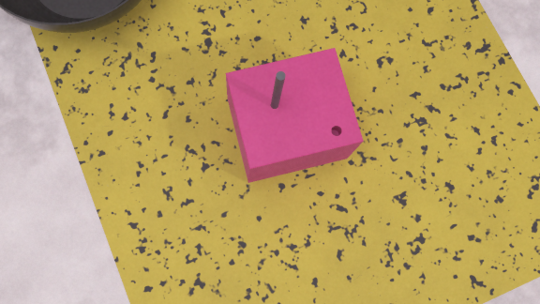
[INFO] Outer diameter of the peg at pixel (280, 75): 0.5 cm
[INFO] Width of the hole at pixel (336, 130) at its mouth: 0.7 cm
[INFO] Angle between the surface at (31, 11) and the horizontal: 51 degrees
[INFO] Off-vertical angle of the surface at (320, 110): 90 degrees
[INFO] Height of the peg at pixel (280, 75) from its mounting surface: 6.5 cm
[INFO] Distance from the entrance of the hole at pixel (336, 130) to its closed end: 1.3 cm
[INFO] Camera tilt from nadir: 11 degrees
